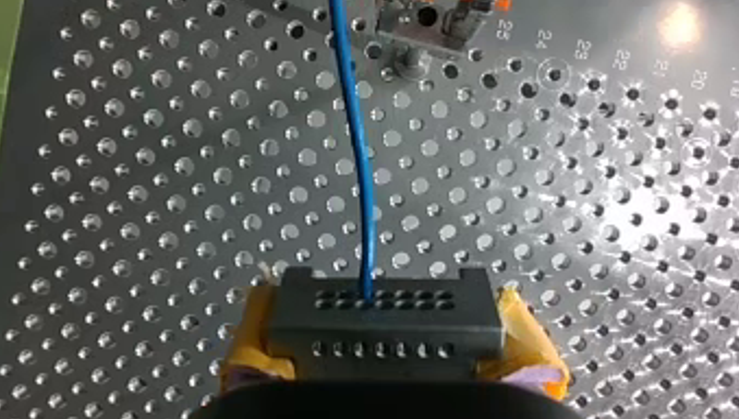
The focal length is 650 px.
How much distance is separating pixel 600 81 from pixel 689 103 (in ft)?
0.151

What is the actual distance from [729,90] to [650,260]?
93mm

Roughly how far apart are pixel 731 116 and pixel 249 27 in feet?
0.802

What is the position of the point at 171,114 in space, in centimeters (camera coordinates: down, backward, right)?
(-4.8, -33.4, -10.0)

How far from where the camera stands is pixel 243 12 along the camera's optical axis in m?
0.328

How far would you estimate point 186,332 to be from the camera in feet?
1.141

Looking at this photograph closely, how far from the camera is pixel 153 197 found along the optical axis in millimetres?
340

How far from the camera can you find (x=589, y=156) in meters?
0.333

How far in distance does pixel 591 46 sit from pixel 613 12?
0.063 feet

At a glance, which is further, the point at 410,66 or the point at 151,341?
the point at 151,341

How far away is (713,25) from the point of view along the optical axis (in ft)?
1.062

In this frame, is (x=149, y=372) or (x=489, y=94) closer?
(x=489, y=94)

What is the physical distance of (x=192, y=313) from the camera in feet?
1.136

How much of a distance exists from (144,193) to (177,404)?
0.375ft

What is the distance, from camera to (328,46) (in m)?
0.329

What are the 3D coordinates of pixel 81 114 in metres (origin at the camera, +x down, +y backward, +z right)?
(-0.048, -0.335, -0.145)

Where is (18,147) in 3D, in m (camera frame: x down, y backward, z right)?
(-0.032, -0.338, -0.179)

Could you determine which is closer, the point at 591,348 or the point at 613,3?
the point at 613,3

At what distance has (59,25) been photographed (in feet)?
1.083

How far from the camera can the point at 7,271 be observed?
346mm

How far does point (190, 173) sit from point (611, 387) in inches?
9.76
